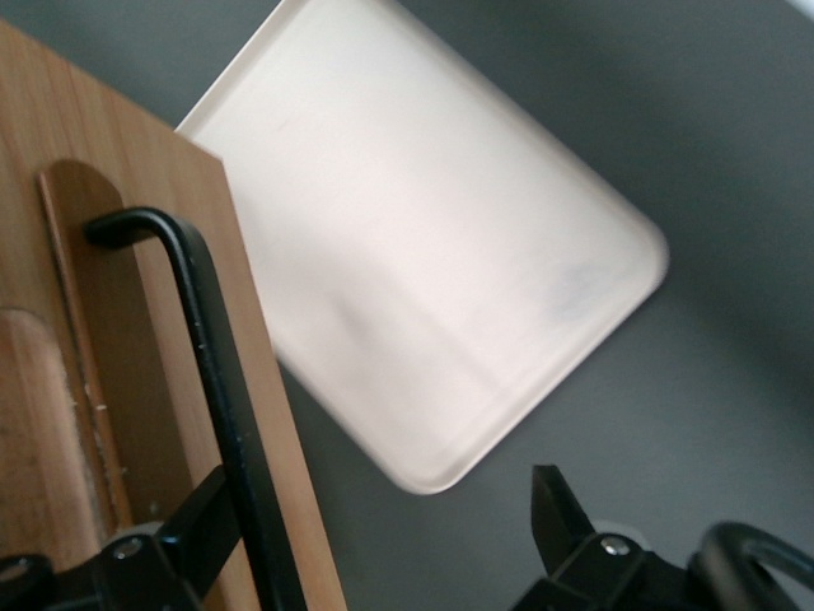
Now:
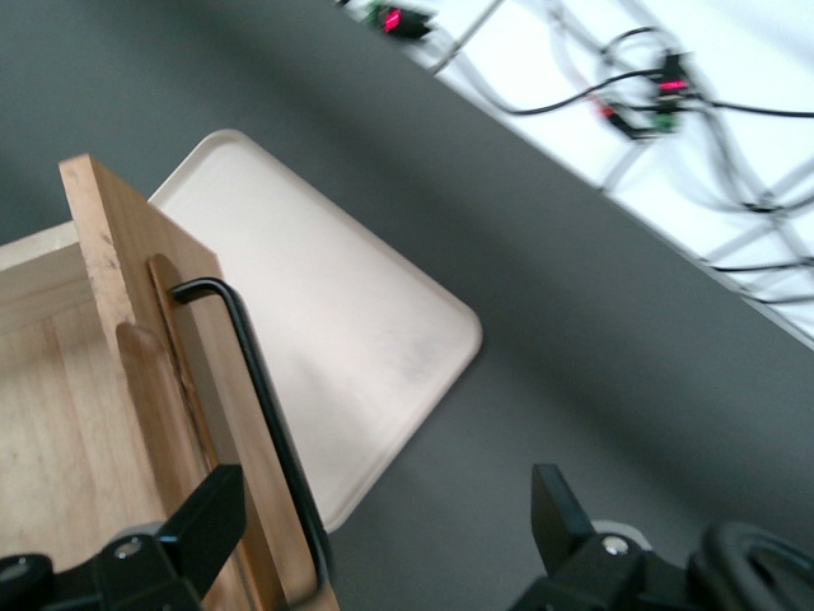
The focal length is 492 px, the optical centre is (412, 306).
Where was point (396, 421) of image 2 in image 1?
[534, 368]
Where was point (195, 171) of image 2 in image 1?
[292, 18]
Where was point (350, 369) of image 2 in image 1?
[480, 295]
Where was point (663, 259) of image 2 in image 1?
out of view
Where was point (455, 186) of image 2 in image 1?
[651, 48]
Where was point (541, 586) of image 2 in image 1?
on the gripper
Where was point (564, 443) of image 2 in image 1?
[766, 423]
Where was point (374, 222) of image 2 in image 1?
[527, 97]
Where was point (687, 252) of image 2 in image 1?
out of view
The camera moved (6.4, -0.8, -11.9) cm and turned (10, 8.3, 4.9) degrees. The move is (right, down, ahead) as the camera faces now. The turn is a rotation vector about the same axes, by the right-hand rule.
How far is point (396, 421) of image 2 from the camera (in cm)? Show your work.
Match in image 1: (534, 368)
Lens distortion: small
With the camera's turn undone = (534, 368) rotated by (-10, -8.3, -4.9) degrees = (472, 447)
Shift in x = 472 − 396 = 76 px
Pixels from centre = 472 − 412 = 60 px
Depth = (focal length × move right − pixels from centre × move ahead) ÷ shift = (492 × 6.4 − 60 × (-11.9)) ÷ 76 = (3148.8 − (-714)) ÷ 76 = 3862.8 ÷ 76 = 50.8 cm
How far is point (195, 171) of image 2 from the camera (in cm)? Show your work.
Match in image 1: (292, 18)
Lens distortion: small
With the camera's turn undone = (292, 18) rotated by (-10, -8.3, -4.9) degrees = (206, 126)
Shift in y = 126 − 171 = -45 px
Pixels from centre = 126 − 306 = -180 px
Depth = (focal length × move down − pixels from centre × move ahead) ÷ shift = (492 × (-0.8) − (-180) × (-11.9)) ÷ (-45) = (-393.6 − 2142) ÷ (-45) = -2535.6 ÷ (-45) = 56.3 cm
